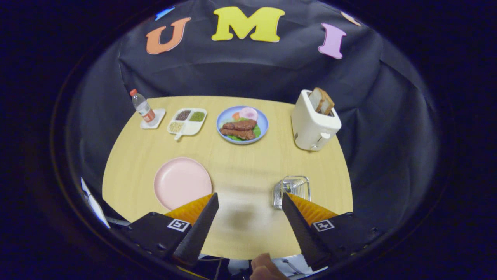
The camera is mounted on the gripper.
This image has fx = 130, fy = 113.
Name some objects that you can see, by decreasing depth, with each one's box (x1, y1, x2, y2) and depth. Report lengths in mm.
1. blue bowl: [216, 105, 269, 145]; 506 mm
2. white divided dish: [140, 108, 166, 129]; 492 mm
3. cooked meat: [222, 119, 257, 131]; 459 mm
4. white divided dish: [167, 108, 207, 141]; 456 mm
5. cooked meat: [220, 128, 255, 140]; 434 mm
6. white toaster: [291, 90, 341, 151]; 364 mm
7. metal wire rack: [273, 175, 311, 210]; 357 mm
8. pink plate: [154, 157, 212, 210]; 332 mm

